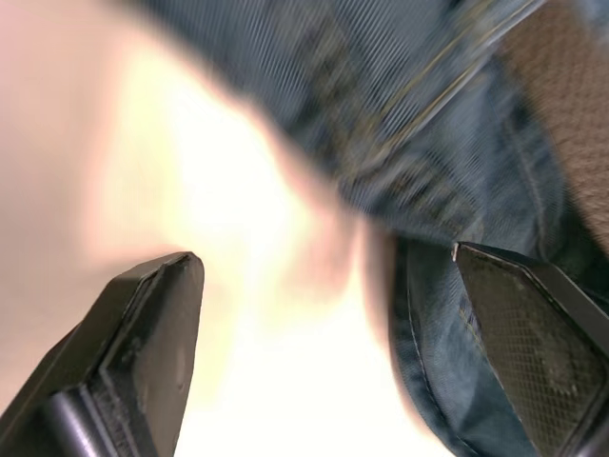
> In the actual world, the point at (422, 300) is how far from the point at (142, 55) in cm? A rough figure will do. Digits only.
12
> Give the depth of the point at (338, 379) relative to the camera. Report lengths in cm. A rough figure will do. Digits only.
13
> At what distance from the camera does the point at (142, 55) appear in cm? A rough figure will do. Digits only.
9
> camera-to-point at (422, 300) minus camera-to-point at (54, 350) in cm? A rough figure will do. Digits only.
7
